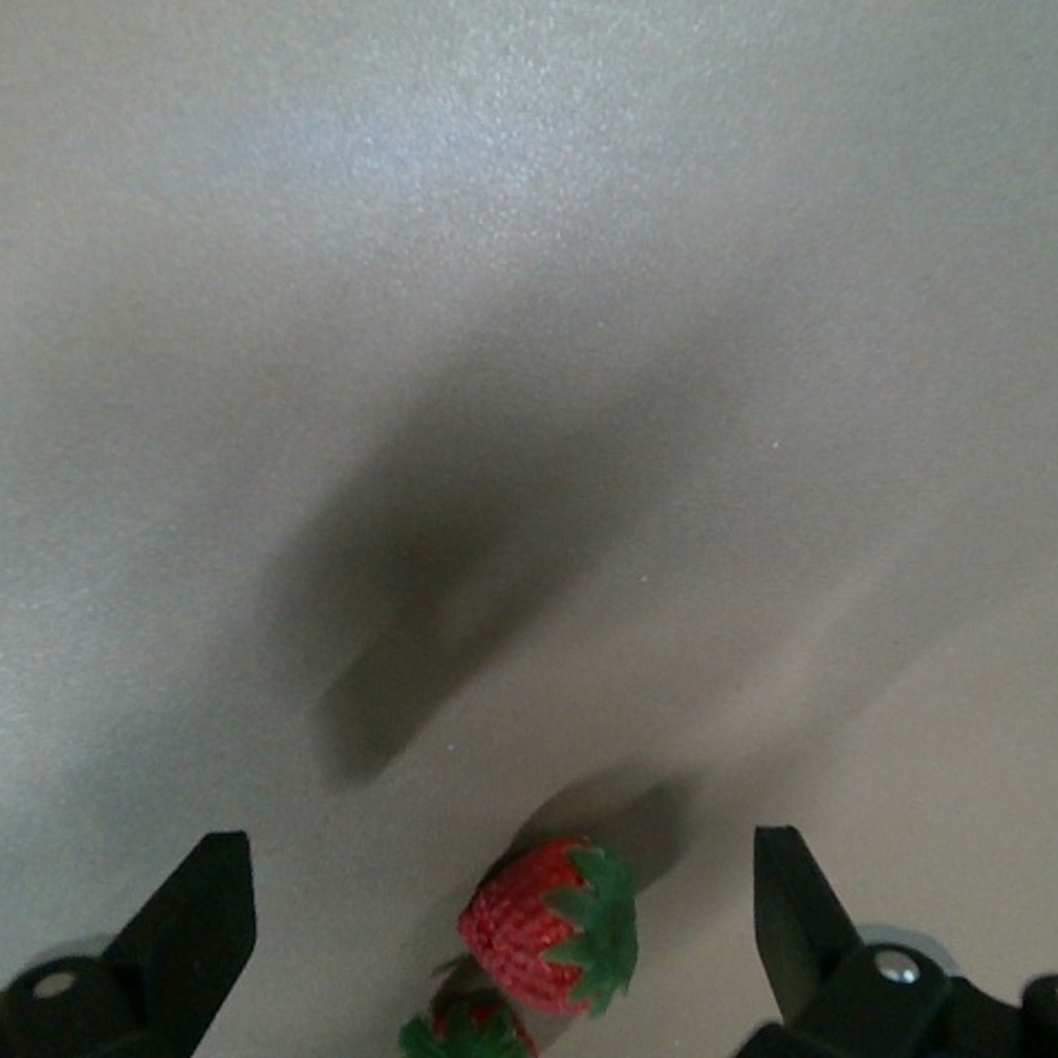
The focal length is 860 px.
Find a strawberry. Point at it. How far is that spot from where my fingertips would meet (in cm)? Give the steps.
Where the fingertips would meet: pixel (504, 843), depth ≈ 16.4 cm
Strawberry: pixel (547, 924), depth ≈ 16.0 cm
Forward = object depth − fingertip depth = 16.0 − 16.4 = -0.4 cm
Right of the fingertips ≈ 0.8 cm
Down from the fingertips ≈ 1.4 cm
Total distance = √(forward² + right² + down²) = √((-0.4)² + 0.8² + 1.4²) = 1.7 cm
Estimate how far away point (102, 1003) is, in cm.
10.0
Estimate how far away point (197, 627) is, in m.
0.15
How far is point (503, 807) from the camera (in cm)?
17.3
